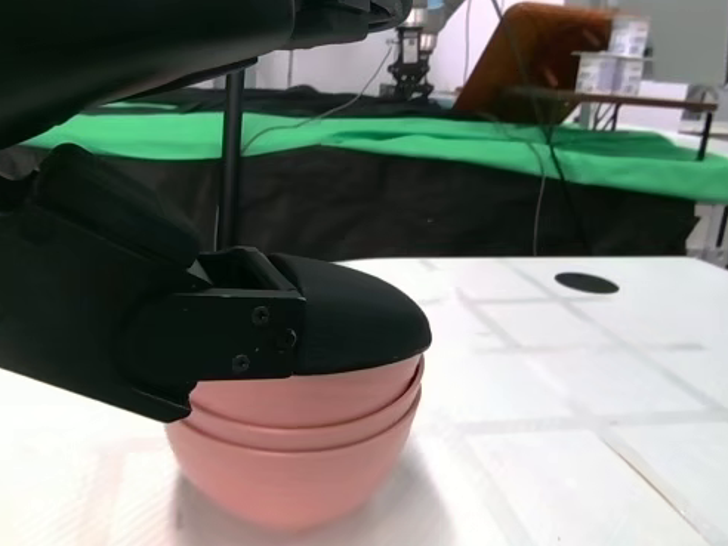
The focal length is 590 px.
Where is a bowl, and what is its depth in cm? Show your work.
Pixel: (275, 489)
Opposite edges: (189, 480), (396, 462)
Size in the image = √((396 − 189)² + (480 − 462)²) = 208 px
Real size ≈ 8.3 cm
Distance = focal length × real size ÷ size in the image = 590 × 8.3 ÷ 208 = 23.5 cm
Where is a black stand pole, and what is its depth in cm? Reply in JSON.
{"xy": [233, 95], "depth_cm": 77.1}
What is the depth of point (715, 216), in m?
0.908
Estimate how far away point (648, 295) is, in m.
0.554
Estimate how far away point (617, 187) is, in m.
0.864
